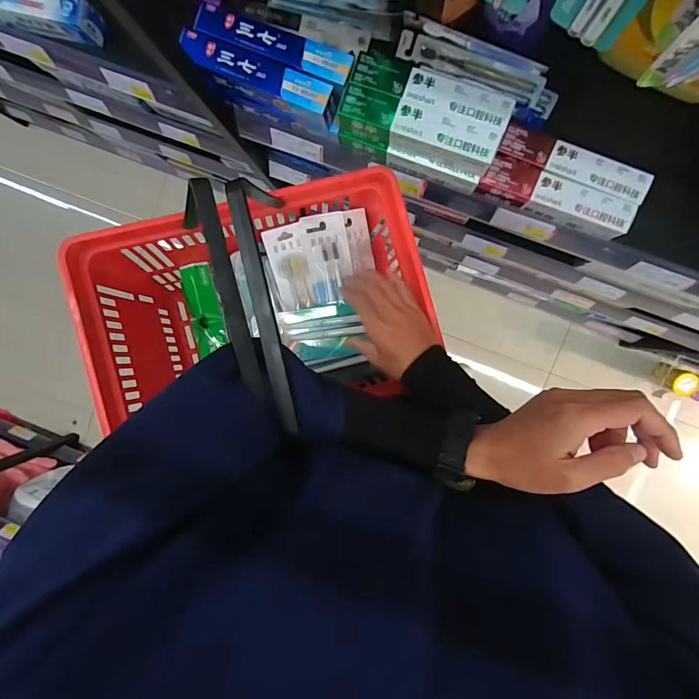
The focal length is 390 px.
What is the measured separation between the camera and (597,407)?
0.275m

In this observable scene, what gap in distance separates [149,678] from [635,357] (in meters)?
1.485

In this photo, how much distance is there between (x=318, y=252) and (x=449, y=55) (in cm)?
37.2

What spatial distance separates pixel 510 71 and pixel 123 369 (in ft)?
2.303

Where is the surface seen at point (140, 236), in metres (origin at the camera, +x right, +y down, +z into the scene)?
(-0.262, -0.142, 0.488)

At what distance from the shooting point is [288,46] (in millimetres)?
537

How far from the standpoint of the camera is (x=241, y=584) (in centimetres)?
20.0

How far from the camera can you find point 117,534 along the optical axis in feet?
0.632

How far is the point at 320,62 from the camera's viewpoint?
0.535m

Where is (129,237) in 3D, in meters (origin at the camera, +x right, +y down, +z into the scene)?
(-0.275, -0.140, 0.487)

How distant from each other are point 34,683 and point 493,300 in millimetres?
1570

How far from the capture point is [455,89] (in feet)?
1.716

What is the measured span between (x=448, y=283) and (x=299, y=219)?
117.8 cm

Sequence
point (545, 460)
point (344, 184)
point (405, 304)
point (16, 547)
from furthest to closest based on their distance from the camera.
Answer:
point (344, 184)
point (405, 304)
point (545, 460)
point (16, 547)

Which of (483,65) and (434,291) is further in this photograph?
(434,291)

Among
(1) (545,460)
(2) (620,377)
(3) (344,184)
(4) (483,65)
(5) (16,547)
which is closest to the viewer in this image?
(5) (16,547)

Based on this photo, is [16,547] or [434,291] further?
[434,291]

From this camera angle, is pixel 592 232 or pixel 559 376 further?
pixel 559 376

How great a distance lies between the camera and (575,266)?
79.4 centimetres

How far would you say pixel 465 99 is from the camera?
524 mm

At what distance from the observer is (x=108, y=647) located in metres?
0.150

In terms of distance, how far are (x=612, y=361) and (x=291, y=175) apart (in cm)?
117.8

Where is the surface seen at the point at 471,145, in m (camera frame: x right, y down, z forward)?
(0.165, -0.278, 0.529)
